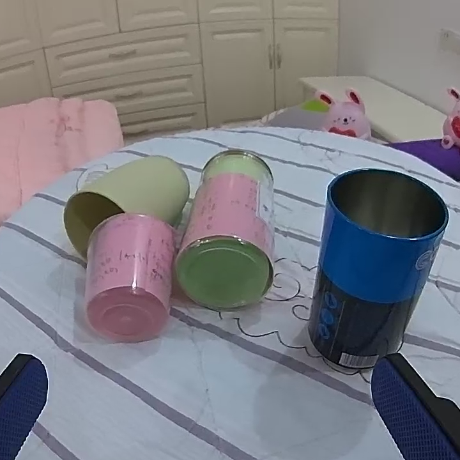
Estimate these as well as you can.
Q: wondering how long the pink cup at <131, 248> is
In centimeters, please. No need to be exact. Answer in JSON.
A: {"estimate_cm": 9}
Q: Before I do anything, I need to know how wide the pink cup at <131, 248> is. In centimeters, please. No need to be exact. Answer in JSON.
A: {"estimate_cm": 6}
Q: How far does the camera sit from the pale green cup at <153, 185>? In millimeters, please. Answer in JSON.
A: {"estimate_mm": 320}
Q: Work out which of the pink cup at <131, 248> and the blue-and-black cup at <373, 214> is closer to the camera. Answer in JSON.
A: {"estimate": "blue-and-black cup"}
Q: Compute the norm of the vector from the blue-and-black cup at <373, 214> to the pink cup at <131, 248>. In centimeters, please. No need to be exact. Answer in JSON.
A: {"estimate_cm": 15}
